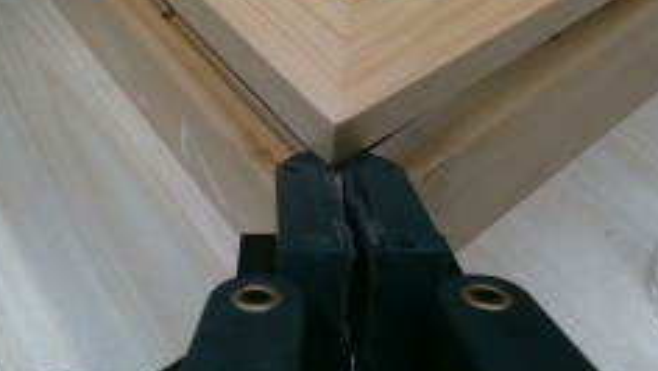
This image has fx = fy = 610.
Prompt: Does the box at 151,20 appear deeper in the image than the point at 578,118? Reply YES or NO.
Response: NO

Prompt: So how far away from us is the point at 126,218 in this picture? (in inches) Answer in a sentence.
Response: The point at 126,218 sits about 8.3 inches away.

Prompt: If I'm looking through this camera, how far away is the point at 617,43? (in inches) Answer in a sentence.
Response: That's 6.0 inches.

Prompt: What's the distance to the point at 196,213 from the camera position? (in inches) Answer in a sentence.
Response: The camera is 8.3 inches from the point at 196,213.

